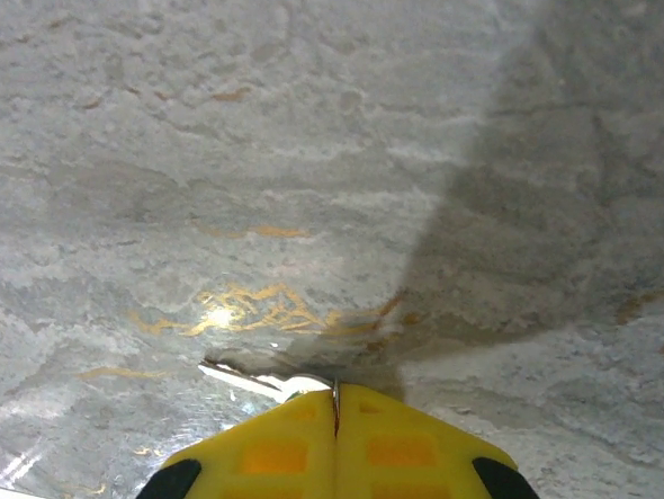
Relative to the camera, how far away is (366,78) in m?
0.072

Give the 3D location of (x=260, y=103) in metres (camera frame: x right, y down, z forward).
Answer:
(-0.013, -0.027, 0.081)

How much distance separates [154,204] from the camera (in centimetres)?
9.9

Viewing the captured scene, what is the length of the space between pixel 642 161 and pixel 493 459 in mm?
48

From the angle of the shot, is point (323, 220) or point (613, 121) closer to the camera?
point (613, 121)

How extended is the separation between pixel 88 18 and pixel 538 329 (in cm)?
10.5

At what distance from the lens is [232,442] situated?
71 millimetres

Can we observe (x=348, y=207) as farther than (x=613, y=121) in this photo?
Yes

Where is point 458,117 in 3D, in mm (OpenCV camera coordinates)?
(20, -21, 70)

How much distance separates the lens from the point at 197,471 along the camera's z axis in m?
0.062

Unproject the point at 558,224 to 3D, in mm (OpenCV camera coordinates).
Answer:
(37, -4, 71)

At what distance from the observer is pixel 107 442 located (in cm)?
14.8

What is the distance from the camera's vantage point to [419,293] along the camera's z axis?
0.277ft

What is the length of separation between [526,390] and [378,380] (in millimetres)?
30

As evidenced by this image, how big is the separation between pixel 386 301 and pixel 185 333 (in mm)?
56

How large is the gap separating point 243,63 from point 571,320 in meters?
0.074

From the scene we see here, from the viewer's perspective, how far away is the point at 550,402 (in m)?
0.084

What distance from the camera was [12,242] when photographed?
12.4 cm

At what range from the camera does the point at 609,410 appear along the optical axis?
80 millimetres

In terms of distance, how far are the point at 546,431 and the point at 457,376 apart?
2.0 centimetres
